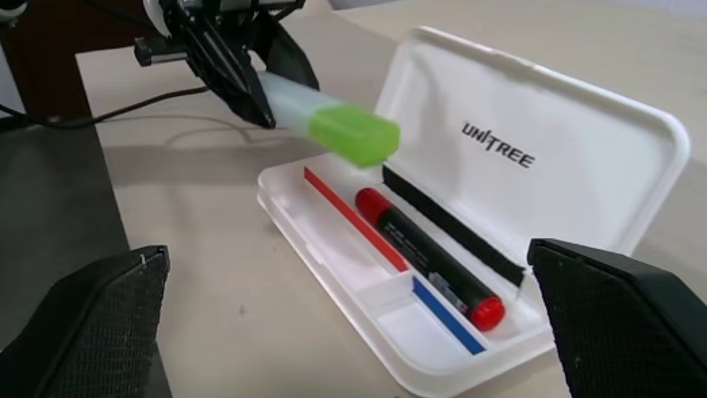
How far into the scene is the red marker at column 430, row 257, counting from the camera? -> 11 in.
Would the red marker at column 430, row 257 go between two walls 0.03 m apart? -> Yes.
